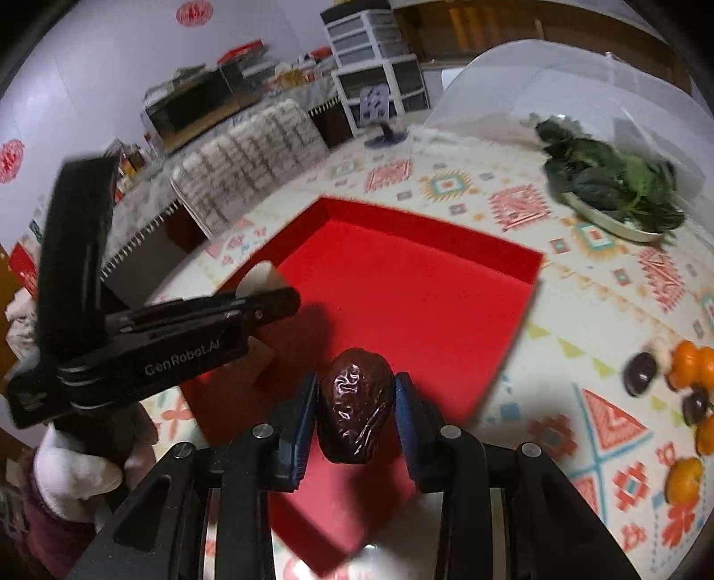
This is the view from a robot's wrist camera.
Query: Depth reading at the dark maroon wrinkled glossy date at <355, 404>?
Result: Approximately 10.3 cm.
Query: how far apart the spot at pixel <338, 75> and the dark maroon wrinkled glossy date at <355, 404>
Result: About 166.2 cm apart.
Query: What is the distance between the camera and the spot at pixel <392, 180>?
Result: Approximately 33.6 cm.
Query: For this image, determine the depth of the spot at pixel <171, 212>.
Result: About 93.9 cm.
Query: Which one is deeper in the image, the spot at pixel <225, 209> or the spot at pixel <326, 156>?
Result: Looks like the spot at pixel <225, 209>.
Query: Distance from camera: which is greater, the spot at pixel <340, 245> or the spot at pixel <338, 75>?
Result: The spot at pixel <338, 75> is the more distant one.
Query: What is the distance between the camera and the spot at pixel <400, 335>?
Result: About 19.0 cm from the camera.
